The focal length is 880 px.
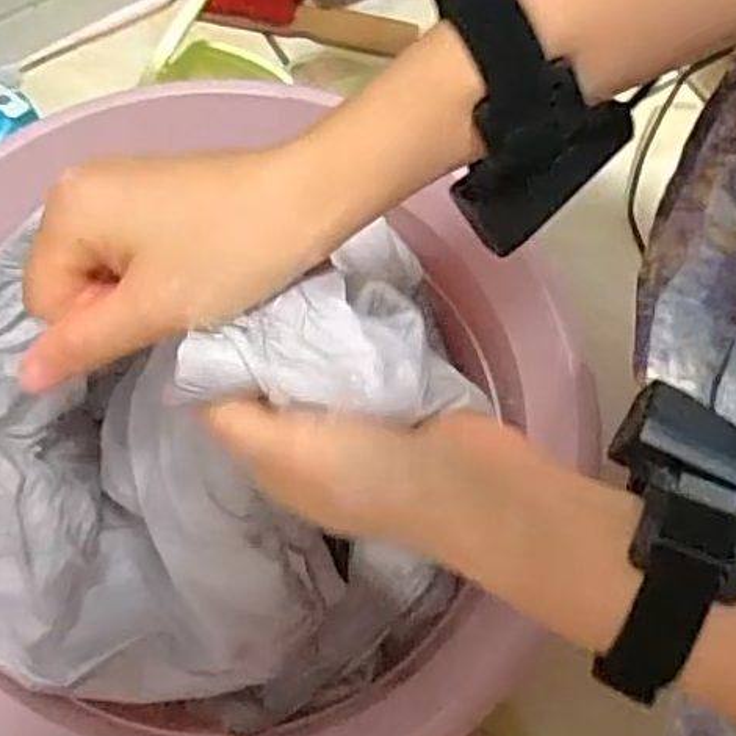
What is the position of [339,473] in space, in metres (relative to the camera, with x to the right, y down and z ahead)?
(-0.009, 0.034, 0.273)

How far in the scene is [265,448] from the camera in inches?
11.18

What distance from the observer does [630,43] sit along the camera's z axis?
0.924 ft

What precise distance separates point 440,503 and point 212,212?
0.395 ft

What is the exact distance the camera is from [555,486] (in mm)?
280

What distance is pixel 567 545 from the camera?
0.264m

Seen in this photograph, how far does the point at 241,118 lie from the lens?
1.986ft

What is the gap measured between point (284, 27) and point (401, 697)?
62.4 cm

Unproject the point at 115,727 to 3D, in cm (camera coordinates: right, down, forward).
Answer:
(-15.3, 22.0, 52.7)

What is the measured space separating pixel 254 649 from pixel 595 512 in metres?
0.250

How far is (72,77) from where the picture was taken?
0.833 m

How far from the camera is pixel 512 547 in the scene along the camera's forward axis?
0.266 meters

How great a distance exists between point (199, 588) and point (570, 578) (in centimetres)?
23.6

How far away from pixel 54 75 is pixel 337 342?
2.118 feet

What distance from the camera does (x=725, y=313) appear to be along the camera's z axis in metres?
0.392

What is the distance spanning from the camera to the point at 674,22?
279 mm

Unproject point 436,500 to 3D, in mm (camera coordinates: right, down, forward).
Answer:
(21, 42, 269)

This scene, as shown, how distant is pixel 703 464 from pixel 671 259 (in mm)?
272
